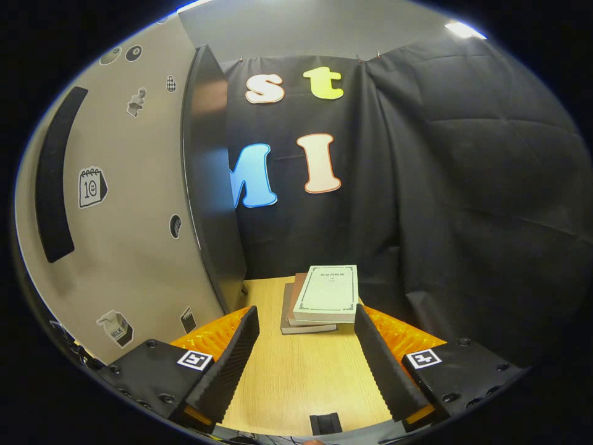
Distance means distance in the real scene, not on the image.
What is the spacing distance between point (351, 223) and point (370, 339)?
78.1 cm

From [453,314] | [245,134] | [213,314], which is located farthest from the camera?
[245,134]

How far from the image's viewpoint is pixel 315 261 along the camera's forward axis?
86.5cm

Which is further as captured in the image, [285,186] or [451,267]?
[285,186]

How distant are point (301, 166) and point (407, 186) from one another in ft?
1.44

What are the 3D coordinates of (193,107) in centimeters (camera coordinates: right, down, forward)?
(-21.9, -27.3, 30.0)

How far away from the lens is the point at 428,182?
23.80 inches

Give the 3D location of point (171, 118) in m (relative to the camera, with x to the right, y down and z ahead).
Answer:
(-0.234, -0.219, 0.259)

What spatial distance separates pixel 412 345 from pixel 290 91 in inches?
40.77

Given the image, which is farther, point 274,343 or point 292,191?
point 292,191

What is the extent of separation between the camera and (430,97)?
0.48 m

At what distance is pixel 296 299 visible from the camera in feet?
1.87

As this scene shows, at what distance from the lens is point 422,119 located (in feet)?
1.80

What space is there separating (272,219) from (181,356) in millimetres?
774

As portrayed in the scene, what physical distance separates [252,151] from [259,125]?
14.5cm

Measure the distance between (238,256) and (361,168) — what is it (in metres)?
0.64

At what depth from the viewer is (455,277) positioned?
52.2 cm

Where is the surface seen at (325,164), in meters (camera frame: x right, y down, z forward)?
(0.124, -0.284, 0.800)

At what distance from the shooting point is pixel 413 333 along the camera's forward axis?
8.1 centimetres

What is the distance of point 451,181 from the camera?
526 mm

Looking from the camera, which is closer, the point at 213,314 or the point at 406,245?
the point at 213,314

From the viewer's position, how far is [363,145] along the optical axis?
0.77 m

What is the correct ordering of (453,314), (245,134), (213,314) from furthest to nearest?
1. (245,134)
2. (453,314)
3. (213,314)
